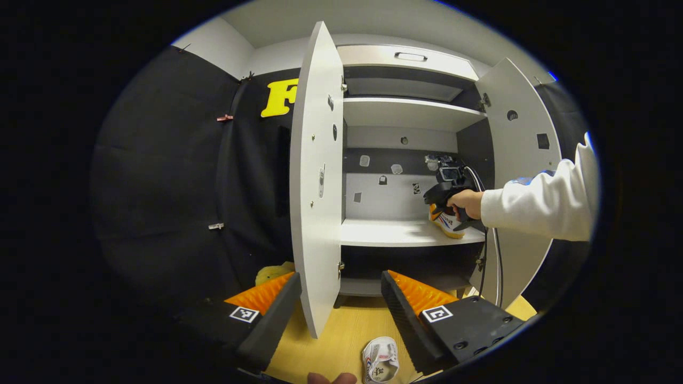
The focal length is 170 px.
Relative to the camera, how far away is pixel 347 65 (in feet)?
1.357

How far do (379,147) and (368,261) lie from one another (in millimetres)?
531

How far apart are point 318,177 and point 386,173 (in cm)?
49.0

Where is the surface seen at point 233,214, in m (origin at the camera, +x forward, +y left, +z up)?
(0.833, 0.609, -0.140)

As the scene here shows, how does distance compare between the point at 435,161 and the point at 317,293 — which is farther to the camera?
the point at 435,161

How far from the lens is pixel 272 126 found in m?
0.874

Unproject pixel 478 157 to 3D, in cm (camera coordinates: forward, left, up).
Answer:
(44.9, -49.0, 14.6)

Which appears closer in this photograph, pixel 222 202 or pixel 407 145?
pixel 407 145

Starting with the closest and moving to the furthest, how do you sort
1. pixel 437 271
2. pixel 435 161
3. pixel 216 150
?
pixel 437 271
pixel 435 161
pixel 216 150

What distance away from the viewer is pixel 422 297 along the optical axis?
0.090m

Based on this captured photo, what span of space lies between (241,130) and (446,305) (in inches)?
44.87

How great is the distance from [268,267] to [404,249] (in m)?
0.620

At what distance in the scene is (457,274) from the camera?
445mm

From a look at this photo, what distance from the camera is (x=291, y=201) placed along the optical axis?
19.3 cm

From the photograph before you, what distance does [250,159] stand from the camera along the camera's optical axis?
0.850 m

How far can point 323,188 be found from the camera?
10.88 inches

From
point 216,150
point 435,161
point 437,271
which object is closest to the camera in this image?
point 437,271

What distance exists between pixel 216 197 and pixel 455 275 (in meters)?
1.221

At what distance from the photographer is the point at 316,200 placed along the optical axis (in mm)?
247

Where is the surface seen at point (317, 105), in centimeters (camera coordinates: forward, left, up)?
(22.3, 3.5, 14.8)

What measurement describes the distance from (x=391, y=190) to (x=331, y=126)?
464 mm

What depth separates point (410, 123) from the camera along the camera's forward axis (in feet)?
1.934

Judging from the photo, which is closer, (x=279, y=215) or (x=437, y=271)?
(x=437, y=271)
